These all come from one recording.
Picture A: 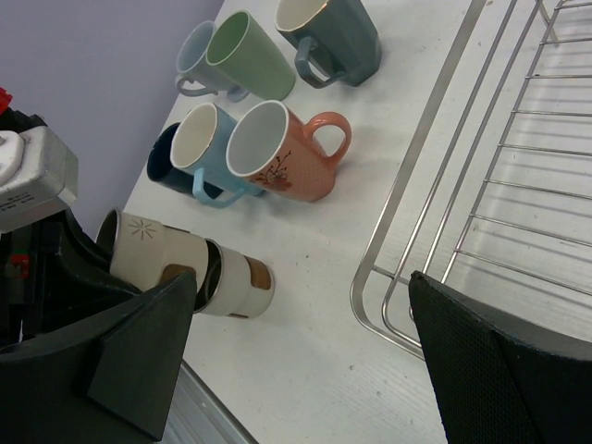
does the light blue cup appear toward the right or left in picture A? left
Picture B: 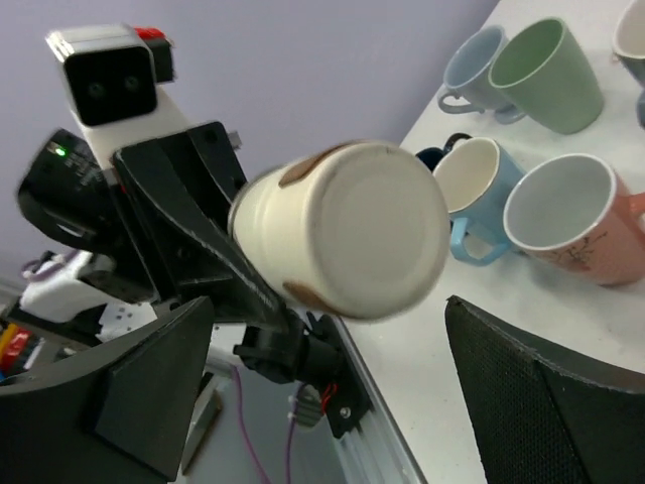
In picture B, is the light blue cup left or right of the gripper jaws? right
